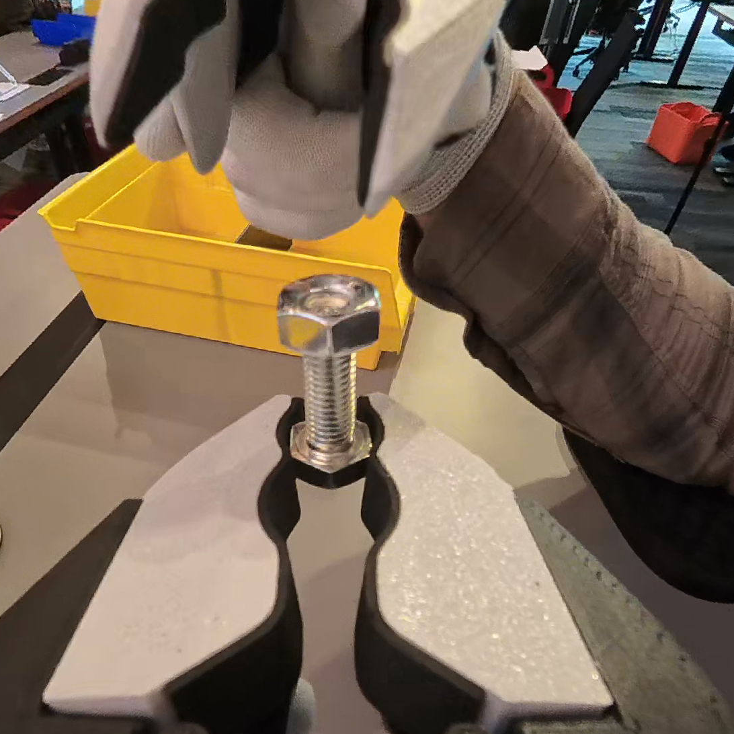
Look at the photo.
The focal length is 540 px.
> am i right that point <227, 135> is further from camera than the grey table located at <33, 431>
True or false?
false
